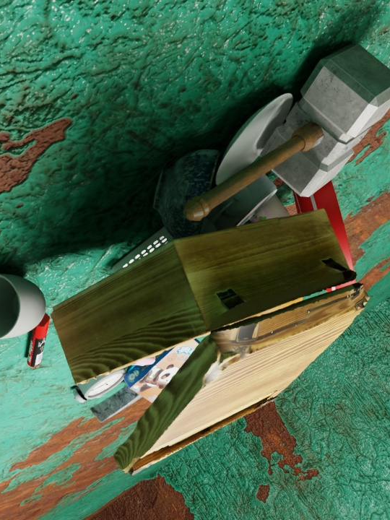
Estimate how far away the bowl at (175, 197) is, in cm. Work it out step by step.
Opposite edges: (198, 149), (174, 238)
Real size ≈ 10.4 cm
Size in pixels = √((198 − 174)² + (238 − 149)²) = 92 px
Focal length ≈ 660 px
Distance from the camera = focal length × real size ÷ size in pixels = 660 × 10.4 ÷ 92 = 74.6 cm
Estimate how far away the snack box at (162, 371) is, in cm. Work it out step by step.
Opposite edges: (194, 339), (144, 398)
Real size ≈ 14.7 cm
Size in pixels = √((194 − 144)² + (398 − 339)²) = 77 px
Distance from the camera = focal length × real size ÷ size in pixels = 660 × 14.7 ÷ 77 = 126.0 cm
